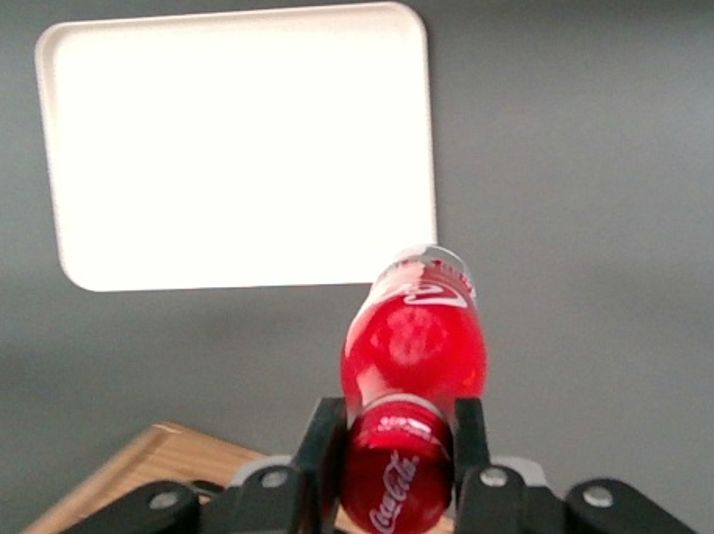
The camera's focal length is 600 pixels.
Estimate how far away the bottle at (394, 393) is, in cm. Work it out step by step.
Physical size: about 4.1 cm
Endpoints: (344, 393), (480, 393)
Apparent size = 480 - 344 = 136 px
Distance from the camera = focal length * physical size / apparent size = 600 * 4.1 / 136 = 18.1 cm
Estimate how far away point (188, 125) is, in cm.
58.7
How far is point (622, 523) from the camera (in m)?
0.095
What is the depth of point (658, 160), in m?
0.575
